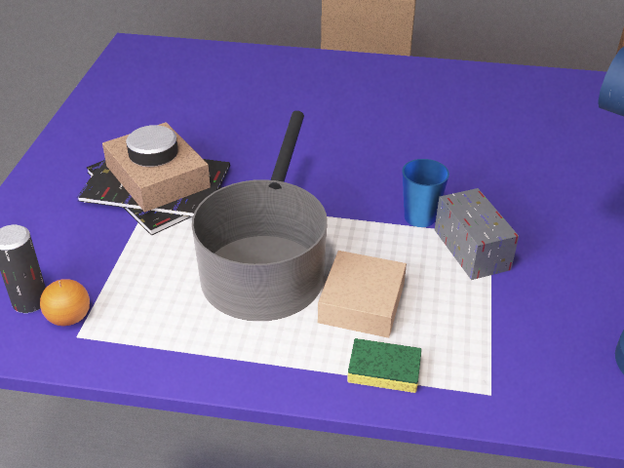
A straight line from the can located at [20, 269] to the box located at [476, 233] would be 0.67 metres long.
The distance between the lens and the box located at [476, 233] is 1.21 metres.
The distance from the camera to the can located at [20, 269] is 1.12 metres.
